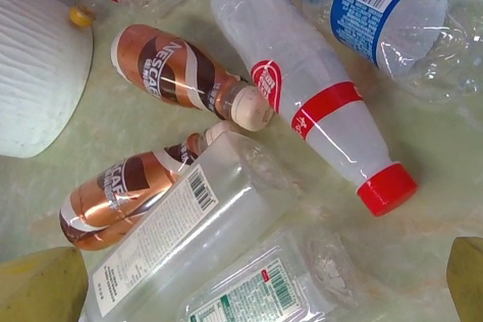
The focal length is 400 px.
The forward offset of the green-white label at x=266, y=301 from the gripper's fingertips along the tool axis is 7 cm.
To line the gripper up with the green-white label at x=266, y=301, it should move 0 cm to the right and 10 cm down.
